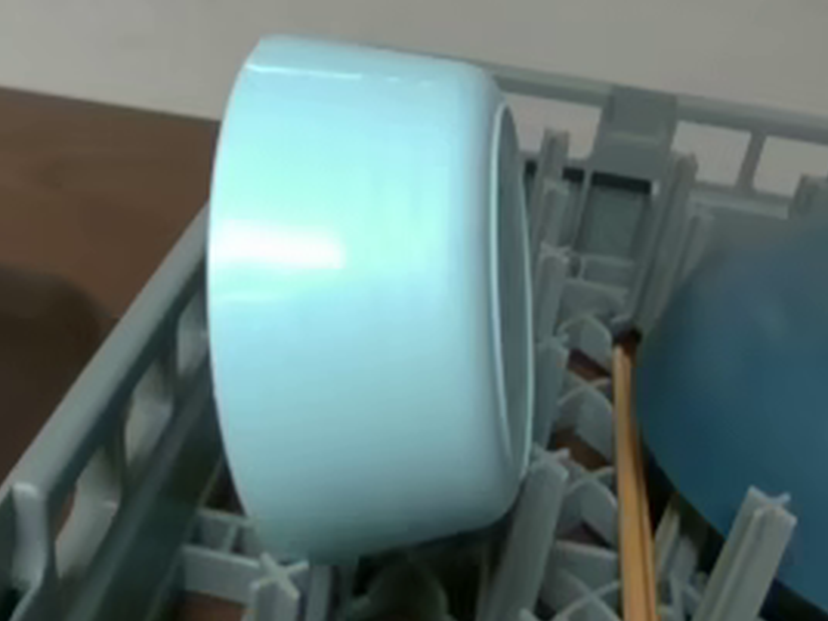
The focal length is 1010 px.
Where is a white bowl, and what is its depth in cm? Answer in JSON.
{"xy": [378, 301], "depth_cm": 17.5}
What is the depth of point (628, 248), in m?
0.48
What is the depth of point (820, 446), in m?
0.25
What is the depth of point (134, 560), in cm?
26.3
